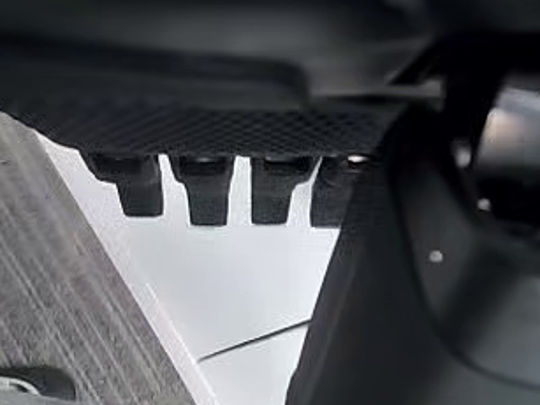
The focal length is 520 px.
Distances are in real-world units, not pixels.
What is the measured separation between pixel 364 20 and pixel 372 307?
0.026m

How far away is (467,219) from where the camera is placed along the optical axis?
0.145 feet

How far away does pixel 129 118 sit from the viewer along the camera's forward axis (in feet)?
0.233

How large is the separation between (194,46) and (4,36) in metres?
0.019

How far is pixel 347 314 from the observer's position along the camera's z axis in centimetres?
5.6

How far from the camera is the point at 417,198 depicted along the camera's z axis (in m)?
0.048

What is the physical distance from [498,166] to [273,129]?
0.029m

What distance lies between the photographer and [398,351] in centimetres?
5.0

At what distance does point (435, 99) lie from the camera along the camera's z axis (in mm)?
54

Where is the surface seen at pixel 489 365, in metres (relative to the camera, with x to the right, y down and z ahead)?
(0.019, 0.014, 0.044)

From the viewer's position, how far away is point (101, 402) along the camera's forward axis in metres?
0.596

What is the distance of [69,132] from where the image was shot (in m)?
0.075

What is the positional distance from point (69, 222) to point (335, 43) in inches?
25.75

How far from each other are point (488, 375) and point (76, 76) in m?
0.049

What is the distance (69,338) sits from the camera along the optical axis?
1.988ft

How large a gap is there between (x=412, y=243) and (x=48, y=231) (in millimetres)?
658

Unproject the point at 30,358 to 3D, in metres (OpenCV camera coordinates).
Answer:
(-0.282, 0.182, 0.583)

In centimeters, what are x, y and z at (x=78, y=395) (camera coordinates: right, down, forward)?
(-22.9, 22.9, 58.8)
